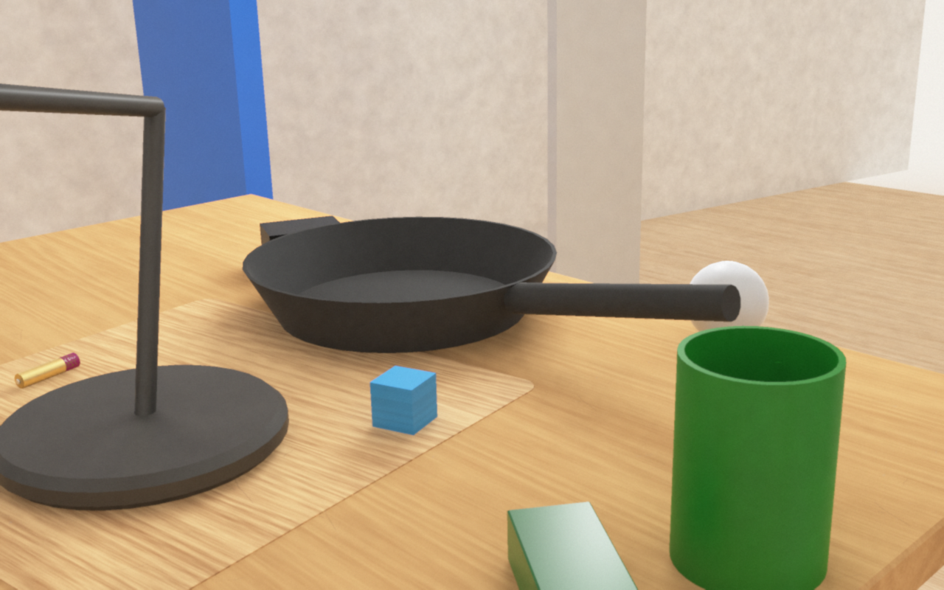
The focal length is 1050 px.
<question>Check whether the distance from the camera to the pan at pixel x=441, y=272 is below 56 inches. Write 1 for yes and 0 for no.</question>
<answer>1</answer>
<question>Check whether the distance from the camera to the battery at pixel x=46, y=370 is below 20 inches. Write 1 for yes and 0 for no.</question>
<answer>0</answer>
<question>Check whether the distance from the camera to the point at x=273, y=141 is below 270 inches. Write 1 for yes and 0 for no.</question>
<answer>1</answer>
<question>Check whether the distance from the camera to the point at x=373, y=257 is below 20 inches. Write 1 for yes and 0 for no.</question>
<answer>0</answer>
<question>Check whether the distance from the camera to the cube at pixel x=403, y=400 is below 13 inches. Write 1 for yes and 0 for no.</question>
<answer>0</answer>
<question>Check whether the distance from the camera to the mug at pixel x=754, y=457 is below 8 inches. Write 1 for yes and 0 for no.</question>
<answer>0</answer>
